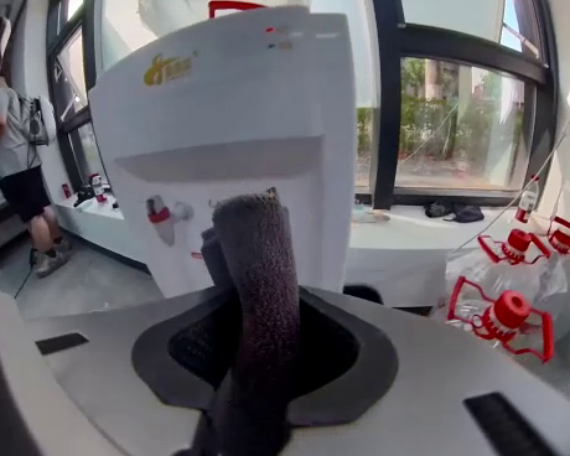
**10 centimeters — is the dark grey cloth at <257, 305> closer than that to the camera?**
yes

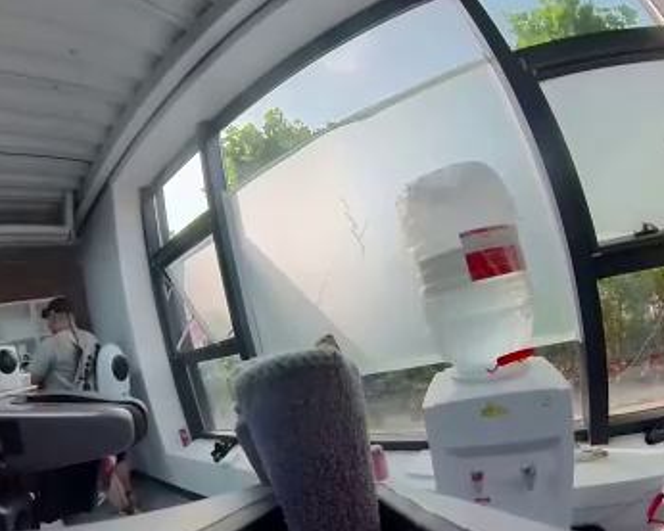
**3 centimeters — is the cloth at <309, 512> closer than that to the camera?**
no

